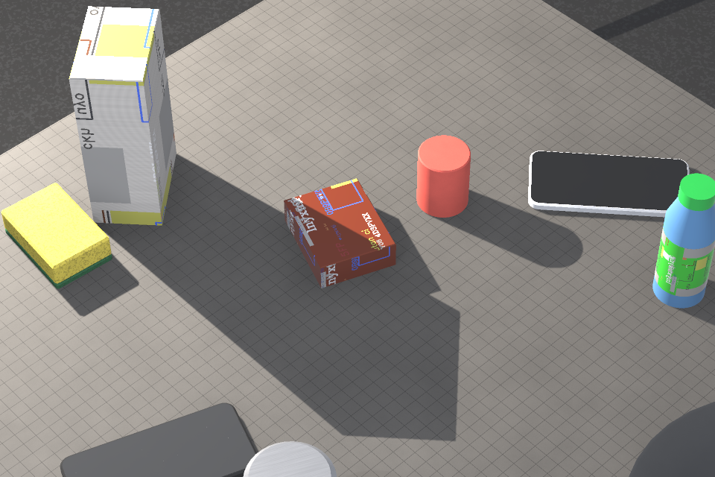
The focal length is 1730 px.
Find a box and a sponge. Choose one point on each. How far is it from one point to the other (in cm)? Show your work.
Box: at (339, 232), depth ≈ 149.6 cm
Sponge: at (56, 235), depth ≈ 149.4 cm
Offset across the image ≈ 24.5 cm
Depth offset = 149.6 − 149.4 = 0.2 cm
Total distance = √(offset across the image² + depth offset²) = √(24.5² + 0.2²) = 24.5 cm
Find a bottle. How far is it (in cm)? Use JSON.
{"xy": [687, 244], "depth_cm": 141.4}
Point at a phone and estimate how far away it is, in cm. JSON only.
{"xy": [172, 449], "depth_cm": 136.5}
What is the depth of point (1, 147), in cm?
273.2
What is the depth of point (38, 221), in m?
1.506
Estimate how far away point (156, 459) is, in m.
1.359
